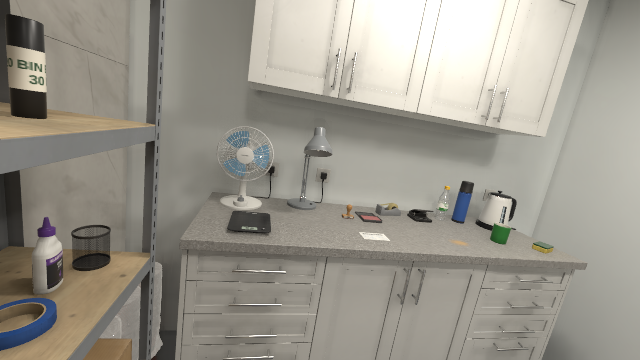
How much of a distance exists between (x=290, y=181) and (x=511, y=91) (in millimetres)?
1271

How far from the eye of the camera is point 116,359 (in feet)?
2.479

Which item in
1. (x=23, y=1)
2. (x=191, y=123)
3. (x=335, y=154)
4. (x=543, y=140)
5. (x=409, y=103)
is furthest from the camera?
(x=543, y=140)

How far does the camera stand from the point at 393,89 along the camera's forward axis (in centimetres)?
127.7

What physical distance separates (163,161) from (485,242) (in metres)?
1.758

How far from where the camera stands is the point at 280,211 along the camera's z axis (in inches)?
54.69

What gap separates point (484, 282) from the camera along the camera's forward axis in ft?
4.313

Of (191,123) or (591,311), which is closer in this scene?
(191,123)

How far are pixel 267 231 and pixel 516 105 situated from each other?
141.9 cm

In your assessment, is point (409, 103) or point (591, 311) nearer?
point (409, 103)

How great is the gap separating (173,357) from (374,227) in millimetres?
1319

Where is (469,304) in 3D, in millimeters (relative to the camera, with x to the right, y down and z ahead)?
(731, 609, 1327)

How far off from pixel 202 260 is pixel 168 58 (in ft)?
3.322

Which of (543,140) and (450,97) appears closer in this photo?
(450,97)

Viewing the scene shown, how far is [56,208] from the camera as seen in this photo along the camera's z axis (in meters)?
0.948

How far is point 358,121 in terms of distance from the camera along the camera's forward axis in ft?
5.283

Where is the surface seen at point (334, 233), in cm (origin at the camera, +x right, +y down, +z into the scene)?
(6.5, 24.0, 121.5)

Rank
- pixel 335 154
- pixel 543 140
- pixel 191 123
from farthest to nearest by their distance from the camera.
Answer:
pixel 543 140 > pixel 335 154 > pixel 191 123

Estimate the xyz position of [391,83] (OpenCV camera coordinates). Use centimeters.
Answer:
(33.4, -45.1, 126.8)

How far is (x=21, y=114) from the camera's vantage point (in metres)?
0.488

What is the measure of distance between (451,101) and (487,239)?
77.2 cm

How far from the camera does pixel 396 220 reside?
5.103 feet

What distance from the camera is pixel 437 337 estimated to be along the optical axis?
1.346 meters
